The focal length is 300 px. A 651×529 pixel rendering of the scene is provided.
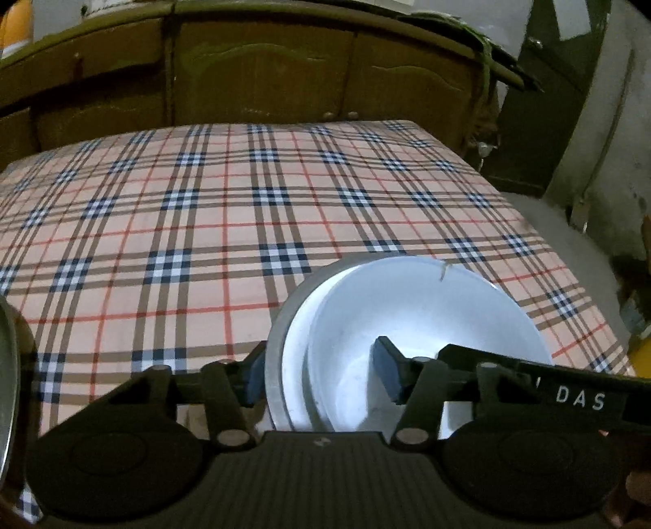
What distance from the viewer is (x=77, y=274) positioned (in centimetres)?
20.1

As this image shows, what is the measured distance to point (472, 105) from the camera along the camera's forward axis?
2.145 ft

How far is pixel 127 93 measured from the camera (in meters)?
0.465

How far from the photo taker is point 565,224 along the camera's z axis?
63.03 inches

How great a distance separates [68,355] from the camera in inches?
6.10

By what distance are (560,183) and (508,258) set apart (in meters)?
2.141

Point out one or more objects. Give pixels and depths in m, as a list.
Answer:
- plaid tablecloth (204, 212): 0.284 m

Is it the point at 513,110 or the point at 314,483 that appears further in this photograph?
the point at 513,110

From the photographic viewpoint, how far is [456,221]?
1.159 feet

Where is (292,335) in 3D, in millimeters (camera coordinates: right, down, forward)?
(-13, 23, 119)

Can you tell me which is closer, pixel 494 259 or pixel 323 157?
pixel 494 259

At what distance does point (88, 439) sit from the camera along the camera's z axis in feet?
0.153

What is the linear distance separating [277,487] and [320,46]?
69.1 cm

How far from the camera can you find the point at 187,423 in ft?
0.483

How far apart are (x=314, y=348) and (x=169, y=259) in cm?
18.0

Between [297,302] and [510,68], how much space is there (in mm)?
956

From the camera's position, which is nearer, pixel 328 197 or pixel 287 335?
pixel 287 335

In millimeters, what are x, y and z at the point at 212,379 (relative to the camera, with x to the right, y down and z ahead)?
(-36, 32, 89)
